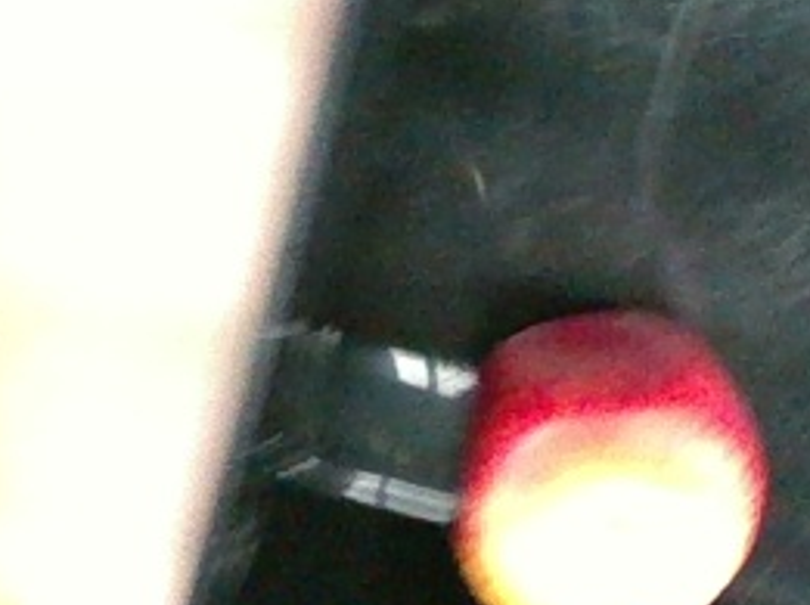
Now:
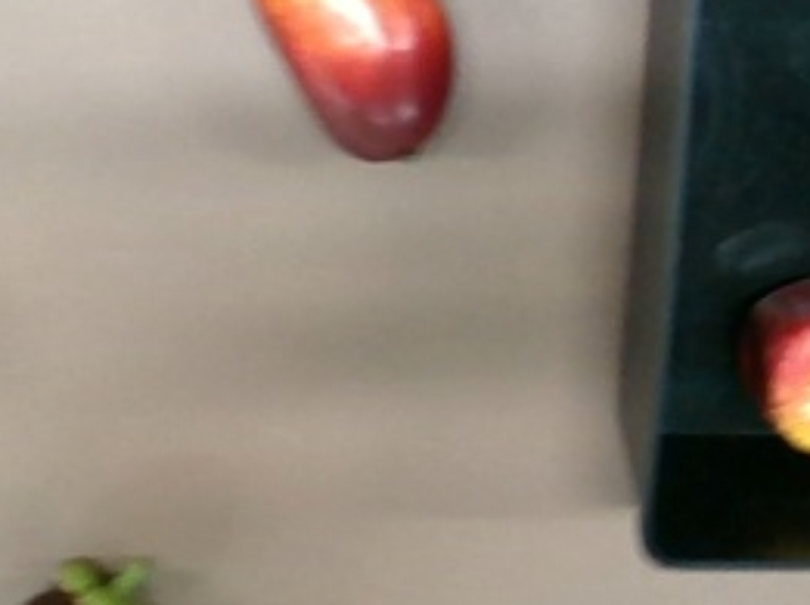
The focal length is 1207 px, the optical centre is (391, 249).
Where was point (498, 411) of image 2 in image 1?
[78, 386]
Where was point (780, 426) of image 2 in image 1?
[470, 566]
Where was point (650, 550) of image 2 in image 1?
out of view
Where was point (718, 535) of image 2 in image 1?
out of view
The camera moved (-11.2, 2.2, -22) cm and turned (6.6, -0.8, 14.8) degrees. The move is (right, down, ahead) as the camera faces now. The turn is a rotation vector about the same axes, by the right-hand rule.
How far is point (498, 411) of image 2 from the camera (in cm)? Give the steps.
Same point in image 1: (78, 386)
Lens distortion: small
Corrected for the turn = (78, 386) rotated by (-6.6, 0.8, -14.8) degrees = (153, 603)
Disparity in x = 153 - 498 = -345 px
Pixels from centre = 153 - 391 = -238 px
Depth = (focal length * move right - pixels from centre * move ahead) / disparity = (1207 * (-11.2) - (-238) * (-22)) / (-345) = (-13518.4 - 5236) / (-345) = -18754.4 / (-345) = 54.4 cm
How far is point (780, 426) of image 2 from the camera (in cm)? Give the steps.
Same point in image 1: (470, 566)
Lens distortion: small
Corrected for the turn = (470, 566) rotated by (-6.6, 0.8, -14.8) degrees = (590, 684)
Disparity in y = 684 - 426 = 258 px
Pixels from centre = 684 - 249 = 435 px
Depth = (focal length * move down - pixels from centre * move ahead) / disparity = (1207 * 2.2 - 435 * (-22)) / 258 = (2655.4 - (-9570)) / 258 = 12225.4 / 258 = 47.4 cm
